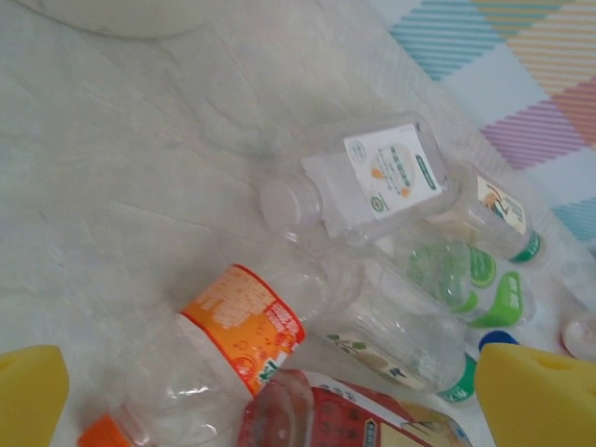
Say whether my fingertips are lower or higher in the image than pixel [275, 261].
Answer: In the image, the fingertips appear lower than pixel [275, 261].
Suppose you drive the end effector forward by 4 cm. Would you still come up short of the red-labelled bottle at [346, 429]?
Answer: yep
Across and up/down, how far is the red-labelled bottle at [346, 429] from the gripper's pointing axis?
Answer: To line the gripper up with the red-labelled bottle at [346, 429] in its own frame, it should move 39 mm to the right and 113 mm down.
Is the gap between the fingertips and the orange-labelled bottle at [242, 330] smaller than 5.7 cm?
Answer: nope
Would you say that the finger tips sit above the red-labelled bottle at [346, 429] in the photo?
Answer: Yep.
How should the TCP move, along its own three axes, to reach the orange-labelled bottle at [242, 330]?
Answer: Move the gripper 13 mm to the left, 67 mm down and 86 mm forward.
